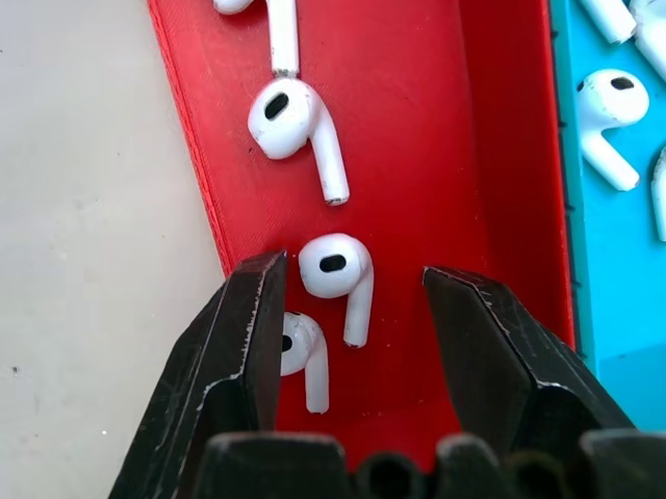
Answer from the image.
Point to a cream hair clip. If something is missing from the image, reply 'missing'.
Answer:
missing
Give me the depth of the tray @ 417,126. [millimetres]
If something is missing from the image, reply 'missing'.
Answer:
110 mm
